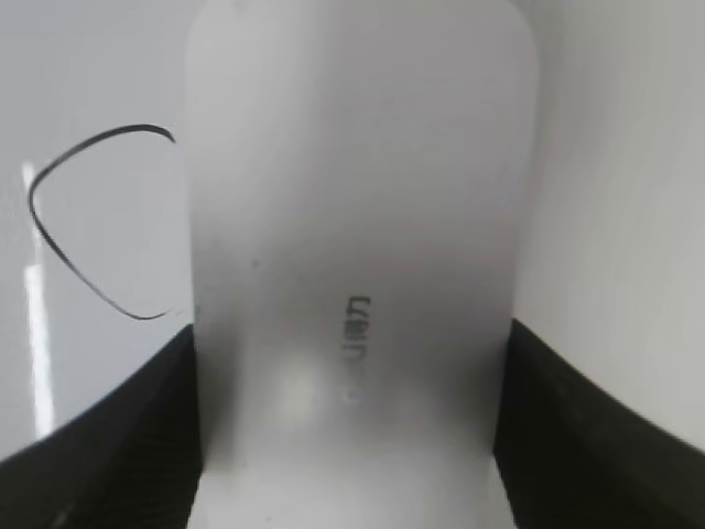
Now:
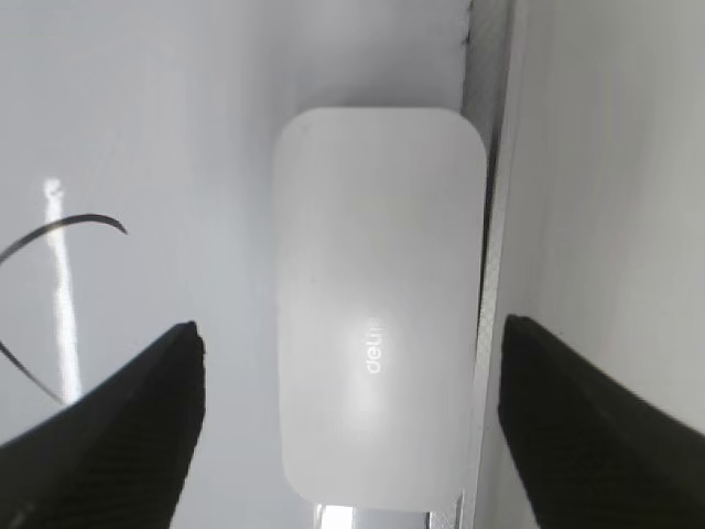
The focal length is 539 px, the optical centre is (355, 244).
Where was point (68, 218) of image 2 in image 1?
[117, 129]
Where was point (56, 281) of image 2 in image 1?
[99, 188]
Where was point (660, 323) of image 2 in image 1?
[628, 239]
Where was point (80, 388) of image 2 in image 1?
[115, 288]
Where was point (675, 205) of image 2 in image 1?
[644, 134]
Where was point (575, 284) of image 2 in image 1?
[557, 203]
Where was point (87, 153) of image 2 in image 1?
[134, 70]
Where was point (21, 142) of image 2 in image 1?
[75, 58]
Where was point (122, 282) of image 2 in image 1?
[159, 190]
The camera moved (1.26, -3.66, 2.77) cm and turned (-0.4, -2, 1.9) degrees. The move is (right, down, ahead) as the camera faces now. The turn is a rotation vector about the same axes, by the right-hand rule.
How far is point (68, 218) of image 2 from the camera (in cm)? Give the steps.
Match in image 1: (117, 129)
Lens distortion: small
With the camera's turn undone = (117, 129) rotated by (0.4, 2, -1.9) degrees = (135, 134)
Disparity in y = 134 - 218 = -84 px
Pixels from centre = 134 - 244 = -110 px
Depth = (focal length * move down - pixels from centre * move ahead) / disparity = (539 * (-3.66) - (-110) * 2.77) / (-84) = (-1972.74 - (-304.7)) / (-84) = -1668.04 / (-84) = 19.9 cm
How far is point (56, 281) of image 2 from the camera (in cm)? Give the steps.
Match in image 1: (99, 188)
Lens distortion: small
With the camera's turn undone = (99, 188) rotated by (0.4, 2, -1.9) degrees = (120, 193)
Disparity in y = 193 - 281 = -88 px
Pixels from centre = 193 - 244 = -51 px
Depth = (focal length * move down - pixels from centre * move ahead) / disparity = (539 * (-3.66) - (-51) * 2.77) / (-88) = (-1972.74 - (-141.27)) / (-88) = -1831.47 / (-88) = 20.8 cm
